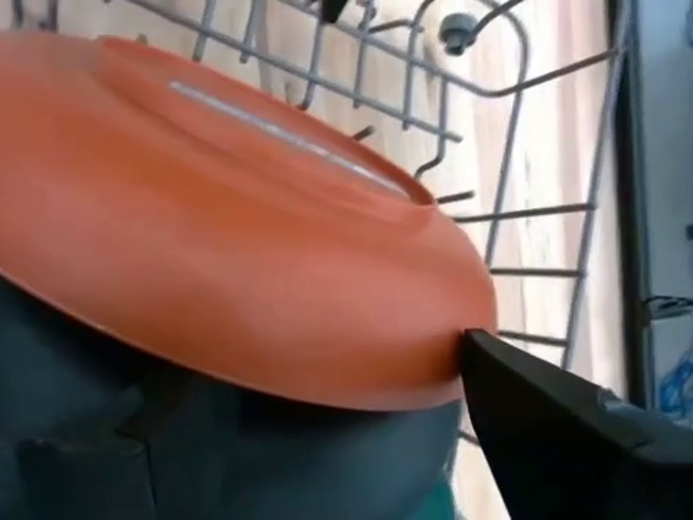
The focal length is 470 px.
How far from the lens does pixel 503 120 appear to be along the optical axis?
0.392m

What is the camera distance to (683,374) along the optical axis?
2.062m

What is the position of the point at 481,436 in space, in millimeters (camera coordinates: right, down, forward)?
(27, 35, 95)

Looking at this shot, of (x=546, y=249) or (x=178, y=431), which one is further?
(x=546, y=249)

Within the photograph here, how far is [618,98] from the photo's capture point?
474mm

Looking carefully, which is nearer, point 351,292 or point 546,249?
point 351,292

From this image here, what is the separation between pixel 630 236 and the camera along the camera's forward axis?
483 millimetres

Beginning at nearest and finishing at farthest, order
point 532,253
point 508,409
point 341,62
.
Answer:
1. point 508,409
2. point 341,62
3. point 532,253

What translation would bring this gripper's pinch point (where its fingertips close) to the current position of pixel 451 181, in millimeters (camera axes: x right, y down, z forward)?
(77, -79, 254)

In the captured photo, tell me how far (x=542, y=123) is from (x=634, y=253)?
0.173m

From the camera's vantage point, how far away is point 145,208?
7.8cm

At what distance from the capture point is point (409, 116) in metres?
0.330

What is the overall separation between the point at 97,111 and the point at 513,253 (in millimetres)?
364

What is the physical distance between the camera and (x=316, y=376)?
0.085m

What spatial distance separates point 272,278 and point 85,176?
37 mm

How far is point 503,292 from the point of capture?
394 millimetres

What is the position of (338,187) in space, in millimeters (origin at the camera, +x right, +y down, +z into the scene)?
(-2, -18, 119)

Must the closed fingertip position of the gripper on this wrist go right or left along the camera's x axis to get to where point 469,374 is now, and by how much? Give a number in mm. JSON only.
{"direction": "right", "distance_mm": 24}

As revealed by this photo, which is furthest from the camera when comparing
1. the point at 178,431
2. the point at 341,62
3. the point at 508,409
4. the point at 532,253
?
the point at 532,253

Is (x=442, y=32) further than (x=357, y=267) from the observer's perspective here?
Yes

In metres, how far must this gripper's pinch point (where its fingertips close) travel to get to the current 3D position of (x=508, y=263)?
0.317

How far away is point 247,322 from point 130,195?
0.030 metres

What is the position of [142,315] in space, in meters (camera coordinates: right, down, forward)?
(-0.034, 0.009, 0.075)

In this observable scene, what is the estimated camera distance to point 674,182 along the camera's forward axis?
2.036 m

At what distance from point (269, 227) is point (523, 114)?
1.227 ft

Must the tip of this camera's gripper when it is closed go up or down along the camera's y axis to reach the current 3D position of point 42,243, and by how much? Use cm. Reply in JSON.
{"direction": "up", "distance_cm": 2.2}

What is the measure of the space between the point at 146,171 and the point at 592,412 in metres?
0.082
